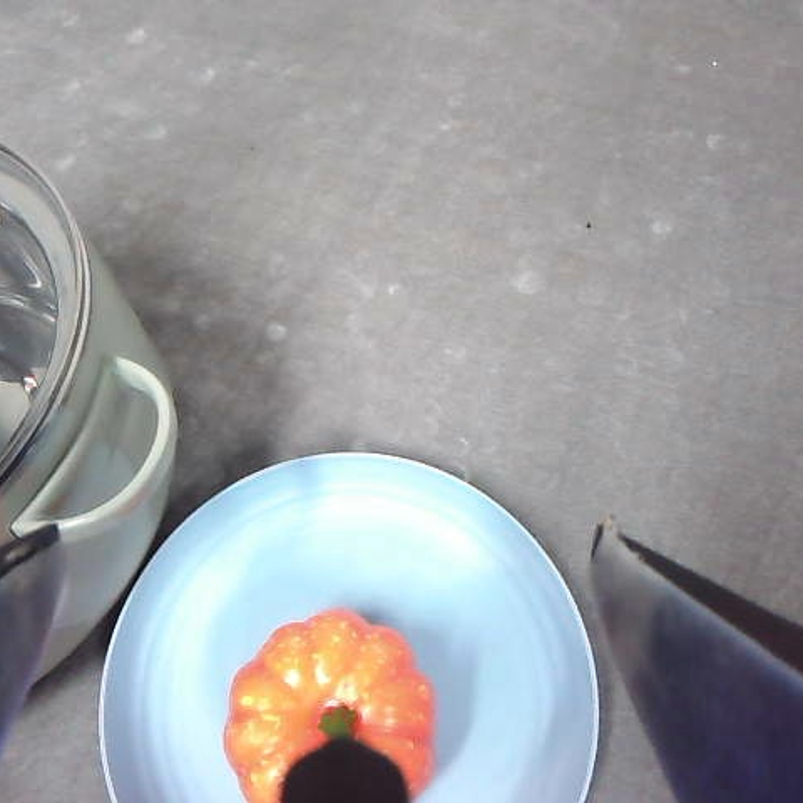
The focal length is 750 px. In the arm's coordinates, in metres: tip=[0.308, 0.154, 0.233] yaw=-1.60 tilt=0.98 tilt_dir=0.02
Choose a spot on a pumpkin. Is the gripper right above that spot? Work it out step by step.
Pumpkin: at (328, 676)
Going straight down, the gripper lands at: (351, 731)
Error right in the picture ≈ -0.008 m
Error up in the picture ≈ 0.019 m
Picture right, in the arm's axes = (cos(yaw), sin(yaw)) = (cos(-1.60), sin(-1.60)) = (-0.029, -1.000)
Picture up, in the arm's axes = (-sin(yaw), cos(yaw)) = (1.000, -0.029)
Move = error right · picture right + error up · picture up = -0.008 · (-0.029, -1.000) + 0.019 · (1.000, -0.029) = (0.019, 0.007) m
New position = tip + move = (0.308, 0.154) + (0.019, 0.007) = (0.327, 0.161) m
Distance to move = √(0.019² + 0.007²) = 0.02025 m
Lined up (within 0.02 m)? 0.02025 ≥ 0.02, so no
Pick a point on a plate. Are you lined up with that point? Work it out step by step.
Plate: at (335, 536)
Going straight down, the gripper lands at: (351, 731)
Error right in the picture ≈ -0.008 m
Error up in the picture ≈ 0.096 m
Picture right, in the arm's axes = (cos(yaw), sin(yaw)) = (cos(-1.60), sin(-1.60)) = (-0.029, -1.000)
Picture up, in the arm's axes = (-sin(yaw), cos(yaw)) = (1.000, -0.029)
Move = error right · picture right + error up · picture up = -0.008 · (-0.029, -1.000) + 0.096 · (1.000, -0.029) = (0.096, 0.005) m
New position = tip + move = (0.308, 0.154) + (0.096, 0.005) = (0.404, 0.159) m
Distance to move = √(0.096² + 0.005²) = 0.096 m
Lined up (within 0.02 m)? 0.096 ≥ 0.02, so no
